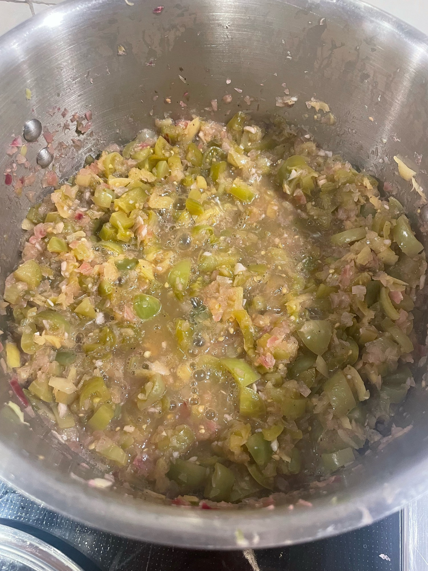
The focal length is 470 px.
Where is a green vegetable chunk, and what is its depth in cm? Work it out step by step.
Position in the image: (259, 449)
Endpoints: (254, 433), (265, 466)
Apparent size = sqrt((265 - 254)^2 + (466 - 433)^2) = 35 px
Real size ≈ 1.9 cm
Depth = focal length * real size / apparent size = 470 * 1.9 / 35 = 25.5 cm
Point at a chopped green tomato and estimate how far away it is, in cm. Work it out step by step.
Position in the image: (339, 394)
Endpoints: (333, 374), (345, 414)
Apparent size = sqrt((345 - 333)^2 + (414 - 374)^2) = 42 px
Real size ≈ 2.3 cm
Depth = focal length * real size / apparent size = 470 * 2.3 / 42 = 25.7 cm
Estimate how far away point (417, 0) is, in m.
0.344
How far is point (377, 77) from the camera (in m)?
0.301
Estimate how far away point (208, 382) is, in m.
0.289
